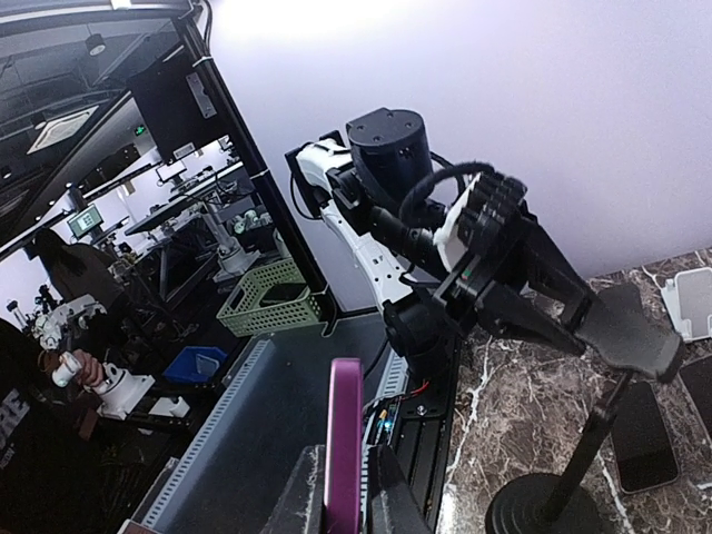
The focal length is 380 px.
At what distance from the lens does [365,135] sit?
0.26m

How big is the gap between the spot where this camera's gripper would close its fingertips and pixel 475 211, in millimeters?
132

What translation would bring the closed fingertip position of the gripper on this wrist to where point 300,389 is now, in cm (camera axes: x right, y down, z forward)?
(-8.3, 17.4, 58.8)

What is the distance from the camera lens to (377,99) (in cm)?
59.1

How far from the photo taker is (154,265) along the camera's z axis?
3498 millimetres

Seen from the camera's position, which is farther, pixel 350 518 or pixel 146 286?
pixel 146 286

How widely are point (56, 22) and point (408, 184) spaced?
50.9 cm

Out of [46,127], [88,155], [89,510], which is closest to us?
[89,510]

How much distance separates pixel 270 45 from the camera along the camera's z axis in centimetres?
58.3

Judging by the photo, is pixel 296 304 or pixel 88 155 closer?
pixel 296 304

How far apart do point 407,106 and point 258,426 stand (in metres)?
0.61

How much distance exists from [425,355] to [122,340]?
2.92 m

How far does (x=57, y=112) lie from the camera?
343.2cm

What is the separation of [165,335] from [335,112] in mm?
3209

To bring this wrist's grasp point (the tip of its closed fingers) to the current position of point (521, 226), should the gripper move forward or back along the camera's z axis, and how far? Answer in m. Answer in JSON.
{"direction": "forward", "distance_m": 0.143}

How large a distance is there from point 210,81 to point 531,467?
0.80m

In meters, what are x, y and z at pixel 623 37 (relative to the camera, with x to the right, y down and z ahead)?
(0.436, -0.362, 0.411)

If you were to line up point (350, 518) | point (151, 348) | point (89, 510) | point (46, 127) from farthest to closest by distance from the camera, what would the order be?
point (46, 127)
point (151, 348)
point (89, 510)
point (350, 518)

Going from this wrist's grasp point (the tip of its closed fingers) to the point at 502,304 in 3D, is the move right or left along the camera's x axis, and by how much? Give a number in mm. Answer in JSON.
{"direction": "right", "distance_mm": 98}

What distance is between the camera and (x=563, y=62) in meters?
0.47

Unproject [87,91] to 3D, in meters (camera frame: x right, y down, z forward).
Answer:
(-3.284, -2.242, 3.729)

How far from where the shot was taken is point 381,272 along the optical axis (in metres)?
0.53

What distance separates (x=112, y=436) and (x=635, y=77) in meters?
1.42

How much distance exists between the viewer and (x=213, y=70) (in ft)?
2.05

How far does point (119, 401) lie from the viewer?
80.4cm

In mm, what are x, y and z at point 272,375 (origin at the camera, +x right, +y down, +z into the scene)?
(-152, 222, 760)
